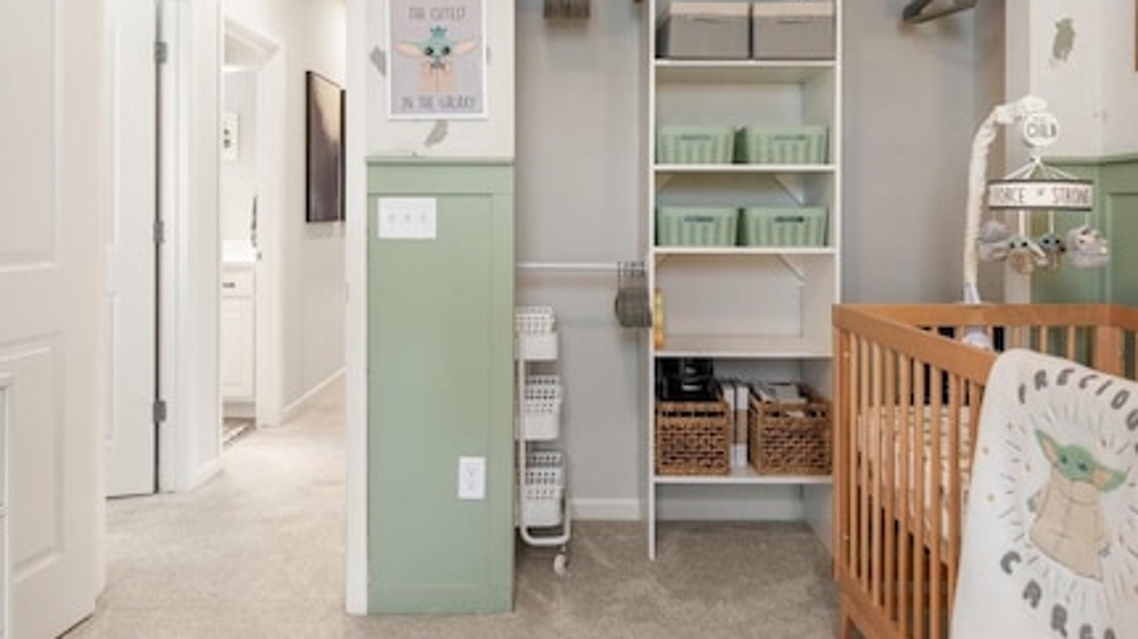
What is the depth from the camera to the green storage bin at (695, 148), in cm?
249.4
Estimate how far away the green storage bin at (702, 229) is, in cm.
251.4
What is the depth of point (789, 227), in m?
2.494
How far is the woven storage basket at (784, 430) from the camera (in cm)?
251.2
